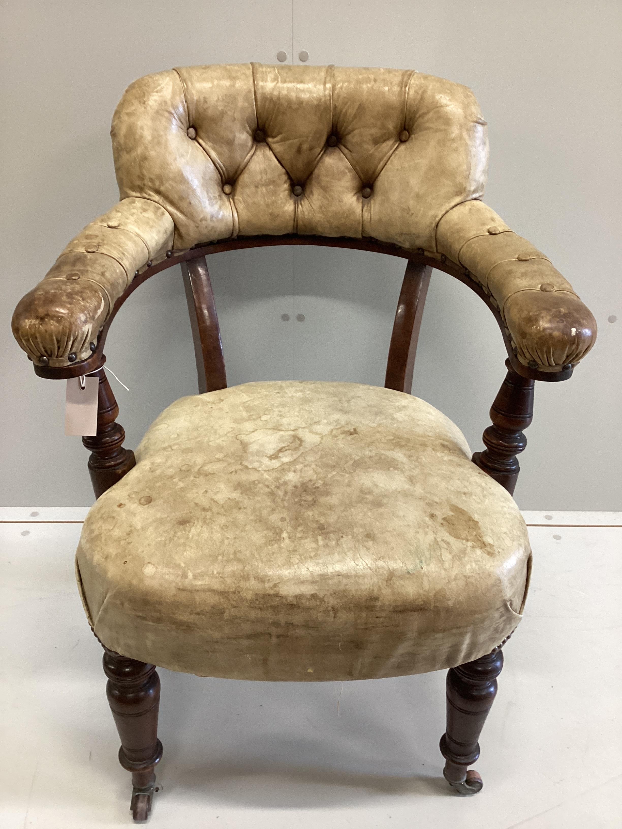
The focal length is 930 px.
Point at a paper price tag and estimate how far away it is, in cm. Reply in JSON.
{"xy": [81, 406], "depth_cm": 110.7}
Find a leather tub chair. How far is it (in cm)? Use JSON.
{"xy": [304, 458], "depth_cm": 119.8}
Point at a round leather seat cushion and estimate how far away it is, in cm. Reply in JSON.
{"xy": [305, 540], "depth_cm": 107.4}
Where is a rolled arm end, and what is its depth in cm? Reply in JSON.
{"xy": [519, 287], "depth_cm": 111.9}
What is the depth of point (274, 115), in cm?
138.5
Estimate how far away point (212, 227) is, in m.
1.399
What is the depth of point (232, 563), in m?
1.057
